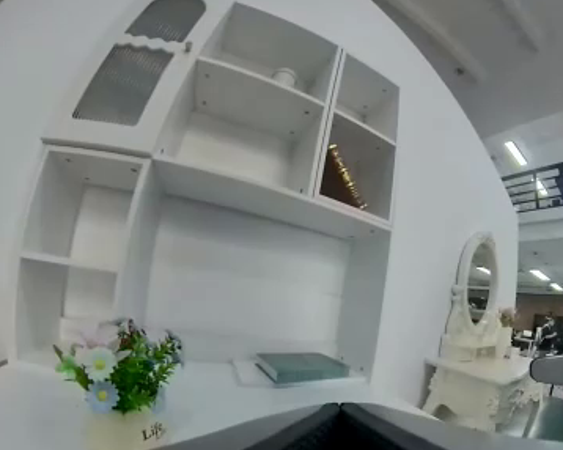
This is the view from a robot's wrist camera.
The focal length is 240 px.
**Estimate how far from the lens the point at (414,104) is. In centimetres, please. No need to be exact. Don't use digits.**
One hundred twenty-four centimetres

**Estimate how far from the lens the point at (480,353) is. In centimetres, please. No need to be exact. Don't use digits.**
Ninety-five centimetres

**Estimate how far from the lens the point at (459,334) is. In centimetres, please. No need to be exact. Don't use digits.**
One hundred two centimetres

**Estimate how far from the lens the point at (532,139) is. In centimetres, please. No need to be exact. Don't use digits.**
Three hundred four centimetres

